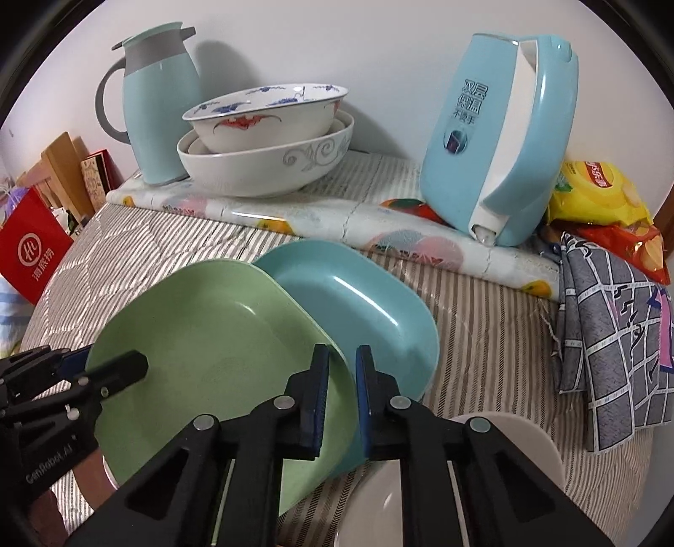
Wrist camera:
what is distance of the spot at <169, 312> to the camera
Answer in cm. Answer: 14.0 cm
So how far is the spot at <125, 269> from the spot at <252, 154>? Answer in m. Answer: 0.192 m
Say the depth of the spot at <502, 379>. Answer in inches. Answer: 6.4 in
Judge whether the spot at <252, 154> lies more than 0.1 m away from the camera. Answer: yes
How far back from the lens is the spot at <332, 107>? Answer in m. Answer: 0.201 m
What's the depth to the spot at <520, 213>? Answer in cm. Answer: 18.7 cm
